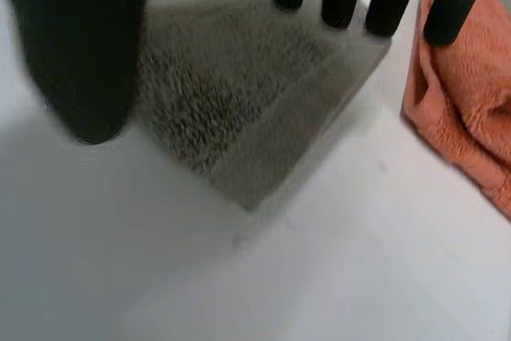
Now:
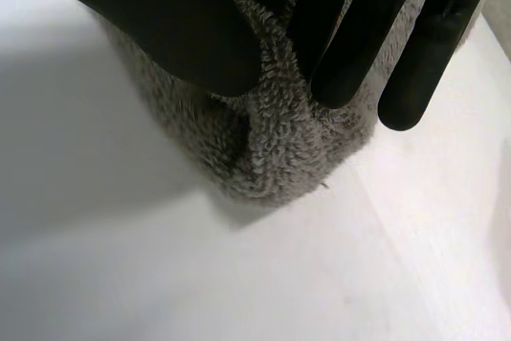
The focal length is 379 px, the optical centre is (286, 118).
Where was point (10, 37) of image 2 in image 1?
out of view
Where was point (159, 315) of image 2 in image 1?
out of view
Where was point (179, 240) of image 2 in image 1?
out of view
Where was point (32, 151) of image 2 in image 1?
out of view
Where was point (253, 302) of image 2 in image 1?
out of view
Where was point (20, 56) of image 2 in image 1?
out of view
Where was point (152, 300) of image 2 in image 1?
out of view
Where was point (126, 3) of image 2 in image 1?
on the gripper
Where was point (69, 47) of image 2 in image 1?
out of view
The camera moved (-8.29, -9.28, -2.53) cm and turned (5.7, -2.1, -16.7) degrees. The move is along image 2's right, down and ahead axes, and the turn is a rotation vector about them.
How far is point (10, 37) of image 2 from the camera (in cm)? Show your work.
In image 1: out of view, so can't triangulate
Depth by eye ~ 12.0 cm
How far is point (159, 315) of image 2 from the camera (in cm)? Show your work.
In image 1: out of view, so can't triangulate
Depth by eye ~ 11.4 cm
